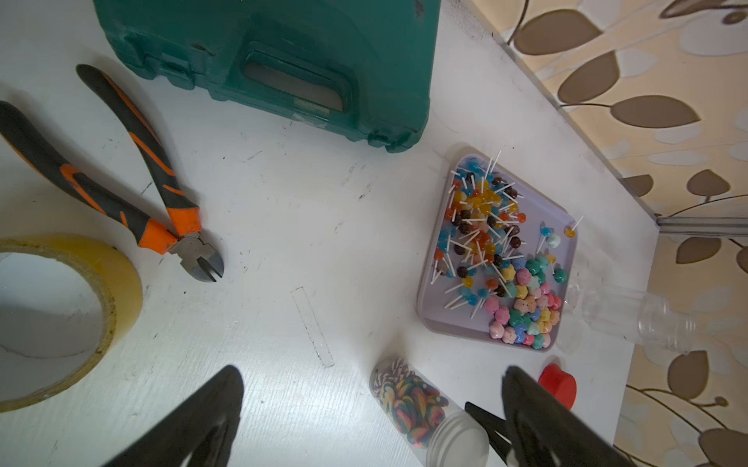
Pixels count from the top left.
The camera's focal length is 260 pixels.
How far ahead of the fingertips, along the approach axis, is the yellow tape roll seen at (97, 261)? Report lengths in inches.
3.0in in the pointing direction.
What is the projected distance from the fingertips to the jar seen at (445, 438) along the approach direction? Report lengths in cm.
Approximately 5.2cm.
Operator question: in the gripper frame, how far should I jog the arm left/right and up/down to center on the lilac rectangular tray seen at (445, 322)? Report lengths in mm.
Shift 96mm right and 168mm down.
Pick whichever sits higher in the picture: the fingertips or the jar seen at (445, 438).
In the picture, the fingertips appear higher than the jar seen at (445, 438).
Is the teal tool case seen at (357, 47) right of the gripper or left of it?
The teal tool case seen at (357, 47)? left.
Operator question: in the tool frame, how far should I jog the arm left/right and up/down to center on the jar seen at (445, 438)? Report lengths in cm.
Shift 5.7cm right and 14.0cm down.
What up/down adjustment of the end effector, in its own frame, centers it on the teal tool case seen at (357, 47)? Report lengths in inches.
Shift 4.7in up.
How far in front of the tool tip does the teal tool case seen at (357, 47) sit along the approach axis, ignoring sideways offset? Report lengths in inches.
About 7.8in along the axis.
